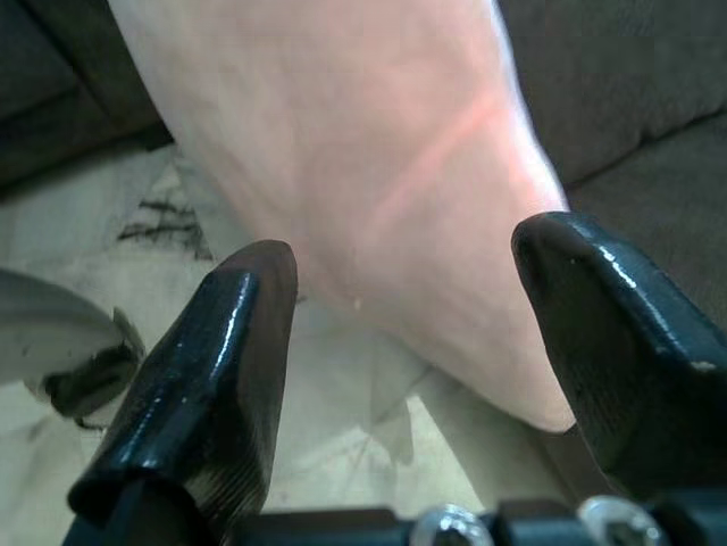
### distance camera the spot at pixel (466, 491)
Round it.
About 51 centimetres.

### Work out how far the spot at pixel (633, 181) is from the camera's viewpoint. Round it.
35 centimetres, roughly.

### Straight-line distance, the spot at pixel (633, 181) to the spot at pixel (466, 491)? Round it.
37 centimetres or so.

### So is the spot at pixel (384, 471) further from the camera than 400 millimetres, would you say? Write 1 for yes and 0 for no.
1

